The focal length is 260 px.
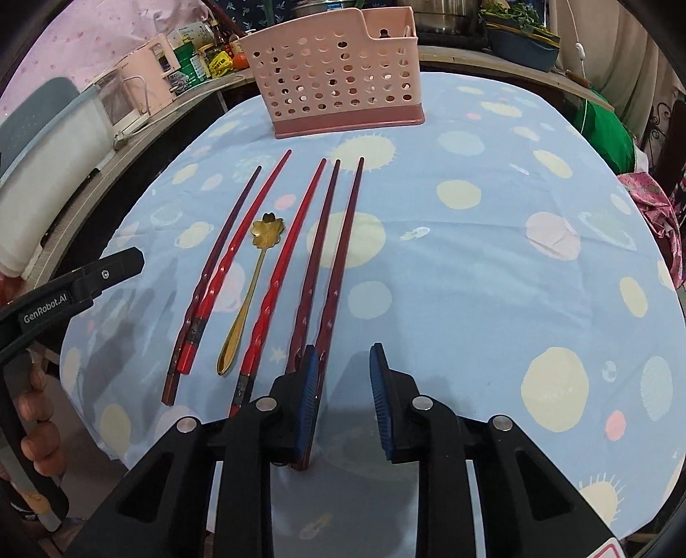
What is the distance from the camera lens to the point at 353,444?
0.358 ft

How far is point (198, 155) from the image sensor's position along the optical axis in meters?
0.330

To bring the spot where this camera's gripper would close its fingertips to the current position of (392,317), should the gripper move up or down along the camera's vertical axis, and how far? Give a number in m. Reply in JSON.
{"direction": "up", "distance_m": 0.021}

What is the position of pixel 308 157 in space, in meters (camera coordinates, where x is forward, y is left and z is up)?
(0.243, 0.037, 0.131)

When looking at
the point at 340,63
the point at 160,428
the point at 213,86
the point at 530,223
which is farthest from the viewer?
the point at 213,86

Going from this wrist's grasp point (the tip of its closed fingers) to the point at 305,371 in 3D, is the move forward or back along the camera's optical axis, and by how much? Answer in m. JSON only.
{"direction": "back", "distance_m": 0.032}

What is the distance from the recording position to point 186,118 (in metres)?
0.480

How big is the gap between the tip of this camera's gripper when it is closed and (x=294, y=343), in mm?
31

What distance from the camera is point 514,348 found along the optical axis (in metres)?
0.116

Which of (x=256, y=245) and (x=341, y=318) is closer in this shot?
(x=341, y=318)

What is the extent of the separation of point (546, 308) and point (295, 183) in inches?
8.53

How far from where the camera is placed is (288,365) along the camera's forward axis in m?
0.134

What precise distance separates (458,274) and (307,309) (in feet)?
0.294

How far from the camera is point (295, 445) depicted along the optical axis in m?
0.064

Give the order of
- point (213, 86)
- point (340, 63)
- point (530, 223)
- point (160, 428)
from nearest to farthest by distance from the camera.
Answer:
point (160, 428) → point (530, 223) → point (340, 63) → point (213, 86)

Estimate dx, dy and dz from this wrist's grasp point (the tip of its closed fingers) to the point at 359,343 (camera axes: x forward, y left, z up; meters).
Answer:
(0.007, -0.006, 0.008)

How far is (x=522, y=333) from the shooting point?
11.9 cm

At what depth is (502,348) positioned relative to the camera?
0.385 feet

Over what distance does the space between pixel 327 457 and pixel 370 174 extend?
0.672 feet

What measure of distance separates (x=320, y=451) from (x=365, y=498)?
0.032m

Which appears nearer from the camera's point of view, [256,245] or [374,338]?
[374,338]

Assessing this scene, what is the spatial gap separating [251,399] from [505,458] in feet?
0.403

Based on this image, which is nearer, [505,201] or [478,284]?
[478,284]

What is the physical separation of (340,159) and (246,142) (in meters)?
0.168

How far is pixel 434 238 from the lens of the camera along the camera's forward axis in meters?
0.162

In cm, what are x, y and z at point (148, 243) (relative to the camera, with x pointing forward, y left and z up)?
(23.1, 21.6, 4.9)

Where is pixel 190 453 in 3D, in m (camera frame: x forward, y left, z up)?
(0.052, 0.042, -0.044)
